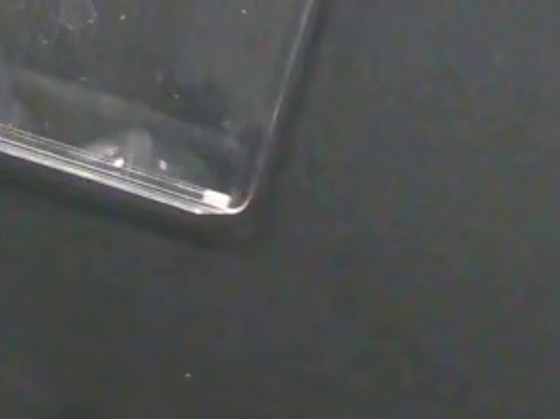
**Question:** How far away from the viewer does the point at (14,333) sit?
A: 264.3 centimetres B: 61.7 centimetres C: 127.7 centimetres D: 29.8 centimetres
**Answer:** D: 29.8 centimetres

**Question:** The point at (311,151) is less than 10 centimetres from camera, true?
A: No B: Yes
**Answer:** A: No

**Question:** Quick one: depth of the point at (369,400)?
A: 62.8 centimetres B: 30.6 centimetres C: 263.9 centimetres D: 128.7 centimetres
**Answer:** B: 30.6 centimetres

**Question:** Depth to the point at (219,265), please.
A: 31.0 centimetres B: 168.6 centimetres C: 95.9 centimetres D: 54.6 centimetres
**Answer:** A: 31.0 centimetres

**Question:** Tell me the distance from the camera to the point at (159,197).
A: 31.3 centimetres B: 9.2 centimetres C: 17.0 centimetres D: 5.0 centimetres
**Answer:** A: 31.3 centimetres

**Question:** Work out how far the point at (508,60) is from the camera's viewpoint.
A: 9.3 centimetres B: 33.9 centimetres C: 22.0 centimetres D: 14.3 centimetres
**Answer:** B: 33.9 centimetres

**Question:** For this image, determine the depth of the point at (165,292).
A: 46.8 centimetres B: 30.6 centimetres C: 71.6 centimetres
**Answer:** B: 30.6 centimetres

